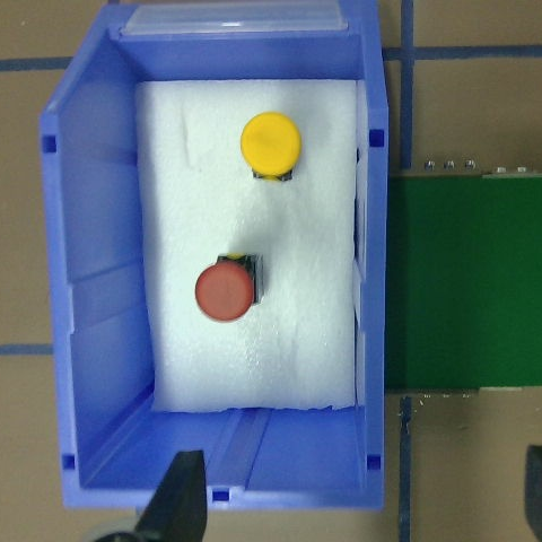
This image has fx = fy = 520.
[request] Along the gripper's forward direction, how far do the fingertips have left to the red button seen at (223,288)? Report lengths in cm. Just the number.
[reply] 18
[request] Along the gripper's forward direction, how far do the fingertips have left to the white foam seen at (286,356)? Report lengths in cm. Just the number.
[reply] 26
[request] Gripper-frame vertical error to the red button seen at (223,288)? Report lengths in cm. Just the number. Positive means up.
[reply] 3
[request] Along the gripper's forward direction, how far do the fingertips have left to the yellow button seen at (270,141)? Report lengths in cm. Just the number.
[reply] 18
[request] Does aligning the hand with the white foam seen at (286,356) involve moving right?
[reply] No
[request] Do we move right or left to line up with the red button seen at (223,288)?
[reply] left
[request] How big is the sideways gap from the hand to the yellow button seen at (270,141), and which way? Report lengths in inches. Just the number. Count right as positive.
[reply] -2
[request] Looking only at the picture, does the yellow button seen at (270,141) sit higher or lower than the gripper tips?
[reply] Higher
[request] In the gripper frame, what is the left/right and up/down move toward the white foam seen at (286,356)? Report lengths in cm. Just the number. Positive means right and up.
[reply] (-4, -4)
